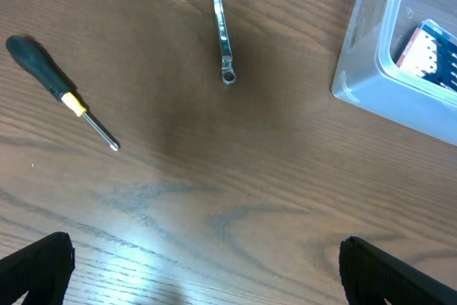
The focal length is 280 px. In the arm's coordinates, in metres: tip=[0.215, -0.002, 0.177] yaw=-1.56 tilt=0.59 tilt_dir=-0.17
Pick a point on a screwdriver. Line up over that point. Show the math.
Screwdriver: pixel (31, 58)
Going straight down, the gripper lands at: (182, 207)
Gap right in the picture ~ -0.150 m
Gap up in the picture ~ 0.142 m
Picture right, in the arm's axes = (cos(yaw), sin(yaw)) = (cos(-1.56), sin(-1.56)) = (0.011, -1.000)
Picture up, in the arm's axes = (-sin(yaw), cos(yaw)) = (1.000, 0.011)
Move = gap right * picture right + gap up * picture up = -0.150 * (0.011, -1.000) + 0.142 * (1.000, 0.011) = (0.140, 0.152) m
Target = tip + move = (0.215, -0.002) + (0.140, 0.152) = (0.355, 0.150) m
Length of the move = sqrt(0.140**2 + 0.152**2) = 0.207 m
Lined up to begin with (within 0.02 m)? 0.207 >= 0.02, so no
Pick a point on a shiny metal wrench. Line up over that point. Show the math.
Shiny metal wrench: pixel (227, 71)
Going straight down, the gripper lands at: (182, 207)
Gap right in the picture ~ 0.044 m
Gap up in the picture ~ 0.145 m
Picture right, in the arm's axes = (cos(yaw), sin(yaw)) = (cos(-1.56), sin(-1.56)) = (0.011, -1.000)
Picture up, in the arm's axes = (-sin(yaw), cos(yaw)) = (1.000, 0.011)
Move = gap right * picture right + gap up * picture up = 0.044 * (0.011, -1.000) + 0.145 * (1.000, 0.011) = (0.145, -0.042) m
Target = tip + move = (0.215, -0.002) + (0.145, -0.042) = (0.360, -0.044) m
Length of the move = sqrt(0.145**2 + (-0.042)**2) = 0.151 m
Lined up to begin with (within 0.02 m)? 0.151 >= 0.02, so no
